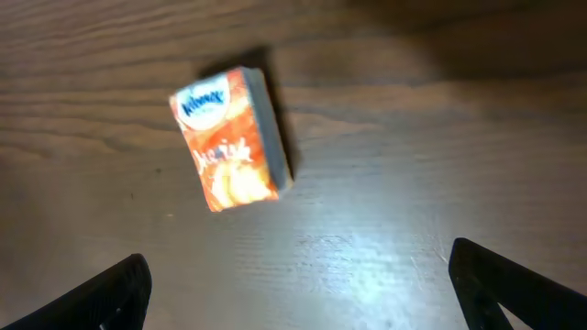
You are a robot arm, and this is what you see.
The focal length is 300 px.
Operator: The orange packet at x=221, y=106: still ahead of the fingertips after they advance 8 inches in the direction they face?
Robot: No.
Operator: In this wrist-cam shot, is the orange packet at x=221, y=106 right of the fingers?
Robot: No.
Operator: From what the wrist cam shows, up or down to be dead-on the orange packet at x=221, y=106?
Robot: Up, in the camera frame.
